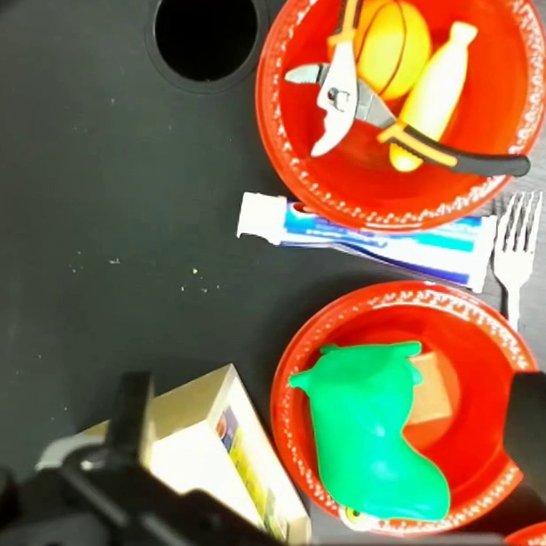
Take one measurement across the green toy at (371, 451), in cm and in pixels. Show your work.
True size: about 10.7 cm
Endpoints: (351, 347), (384, 519)
Size in the image = sqrt((384 - 351)^2 + (519 - 347)^2) = 175 px
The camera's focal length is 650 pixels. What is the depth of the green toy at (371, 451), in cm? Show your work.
Depth = focal length * true size / size in the image = 650 * 10.7 / 175 = 39.7 cm
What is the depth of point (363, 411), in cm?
37.2
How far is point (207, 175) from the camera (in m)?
0.467
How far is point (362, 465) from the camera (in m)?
0.389
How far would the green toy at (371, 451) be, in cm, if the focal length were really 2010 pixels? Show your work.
Depth = focal length * true size / size in the image = 2010 * 10.7 / 175 = 122.9 cm
